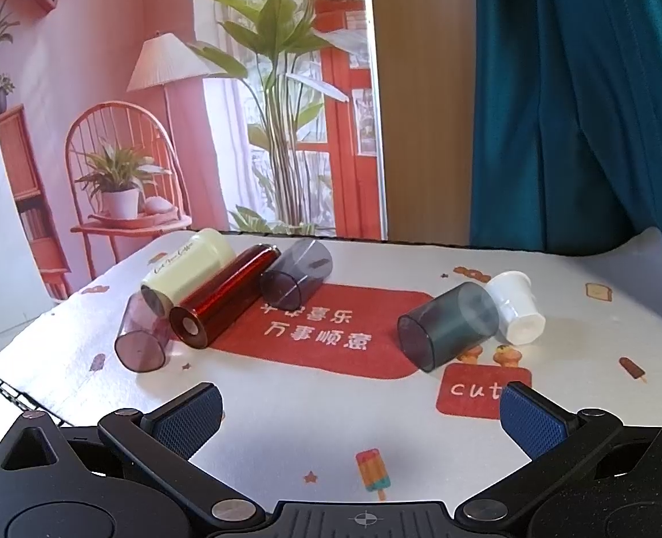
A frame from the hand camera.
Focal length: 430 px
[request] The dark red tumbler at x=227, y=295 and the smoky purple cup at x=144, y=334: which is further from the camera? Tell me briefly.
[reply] Looks like the dark red tumbler.
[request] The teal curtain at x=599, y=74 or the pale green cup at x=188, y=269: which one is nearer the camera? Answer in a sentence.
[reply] The closer one is the teal curtain.
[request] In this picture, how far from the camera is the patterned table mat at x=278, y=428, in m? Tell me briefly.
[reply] Roughly 0.387 m.
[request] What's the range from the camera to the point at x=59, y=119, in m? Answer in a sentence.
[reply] It's about 0.990 m away.
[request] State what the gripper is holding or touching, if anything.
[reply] Nothing
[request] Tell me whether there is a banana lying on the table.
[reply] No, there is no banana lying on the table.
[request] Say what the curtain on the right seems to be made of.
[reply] It seems to be made of teal fabric.
